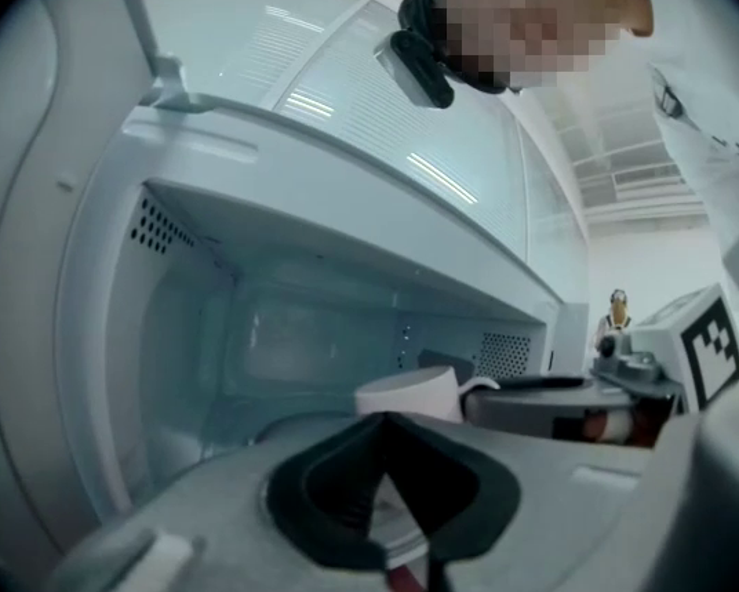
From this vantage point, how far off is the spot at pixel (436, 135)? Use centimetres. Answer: 59.5 centimetres
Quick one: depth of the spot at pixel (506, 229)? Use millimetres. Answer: 761 millimetres
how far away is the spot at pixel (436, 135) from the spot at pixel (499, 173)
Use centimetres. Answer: 38.9 centimetres
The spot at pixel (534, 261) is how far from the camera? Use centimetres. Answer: 88.5 centimetres
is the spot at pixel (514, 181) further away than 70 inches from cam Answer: no
